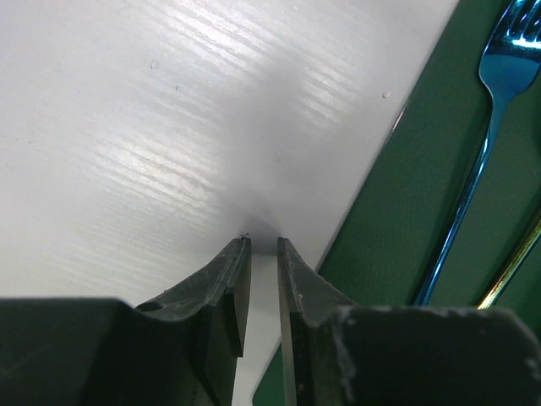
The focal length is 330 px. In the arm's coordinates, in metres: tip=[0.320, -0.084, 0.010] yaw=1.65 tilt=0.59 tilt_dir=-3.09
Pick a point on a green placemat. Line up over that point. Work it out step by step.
Green placemat: pixel (376, 260)
Spot straight below the gripper: (263, 241)
Error right in the picture ≈ 0.052 m
Error up in the picture ≈ -0.009 m
Picture right, in the arm's axes = (cos(yaw), sin(yaw)) = (cos(1.65), sin(1.65)) = (-0.079, 0.997)
Picture up, in the arm's axes = (-sin(yaw), cos(yaw)) = (-0.997, -0.079)
Move = error right * picture right + error up * picture up = 0.052 * (-0.079, 0.997) + (-0.009) * (-0.997, -0.079) = (0.005, 0.053) m
Target = tip + move = (0.320, -0.084) + (0.005, 0.053) = (0.325, -0.031) m
Length of the move = sqrt(0.005^2 + 0.053^2) = 0.053 m
Lined up already (within 0.02 m)? 0.053 >= 0.02, so no
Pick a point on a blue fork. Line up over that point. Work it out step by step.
Blue fork: pixel (511, 57)
Spot straight below the gripper: (263, 241)
Error right in the picture ≈ 0.093 m
Error up in the picture ≈ 0.078 m
Picture right, in the arm's axes = (cos(yaw), sin(yaw)) = (cos(1.65), sin(1.65)) = (-0.079, 0.997)
Picture up, in the arm's axes = (-sin(yaw), cos(yaw)) = (-0.997, -0.079)
Move = error right * picture right + error up * picture up = 0.093 * (-0.079, 0.997) + 0.078 * (-0.997, -0.079) = (-0.085, 0.087) m
Target = tip + move = (0.320, -0.084) + (-0.085, 0.087) = (0.235, 0.003) m
Length of the move = sqrt((-0.085)^2 + 0.087^2) = 0.122 m
Lined up already (within 0.02 m)? 0.122 >= 0.02, so no
